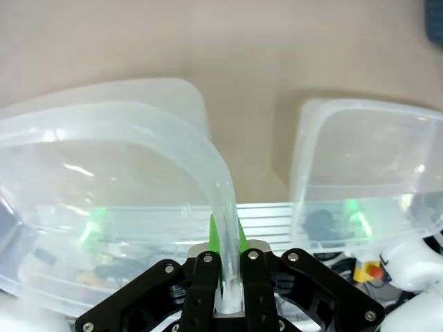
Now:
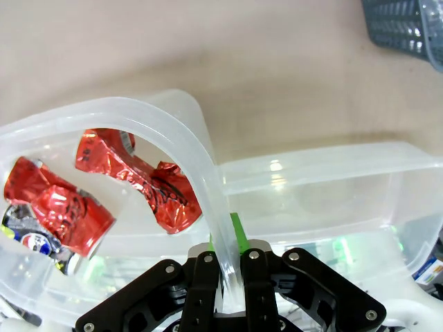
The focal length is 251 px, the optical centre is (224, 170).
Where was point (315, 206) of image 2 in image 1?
[367, 163]
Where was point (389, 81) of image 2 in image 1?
[432, 70]
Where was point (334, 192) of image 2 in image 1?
[384, 153]
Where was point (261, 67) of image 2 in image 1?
[356, 31]
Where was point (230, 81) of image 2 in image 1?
[331, 34]
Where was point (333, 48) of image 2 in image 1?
[402, 34]
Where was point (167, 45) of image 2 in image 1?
out of view
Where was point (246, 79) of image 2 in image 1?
[343, 36]
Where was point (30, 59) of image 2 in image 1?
out of view
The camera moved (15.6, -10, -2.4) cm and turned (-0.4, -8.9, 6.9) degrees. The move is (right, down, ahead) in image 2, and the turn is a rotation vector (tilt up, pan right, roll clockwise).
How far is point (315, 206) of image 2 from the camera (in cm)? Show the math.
In image 1: (367, 163)
Lens distortion: too large to triangulate
Depth ≈ 35.7 cm
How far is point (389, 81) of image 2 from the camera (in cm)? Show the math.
In image 1: (432, 70)
Lens distortion: too large to triangulate
Depth ≈ 26.1 cm
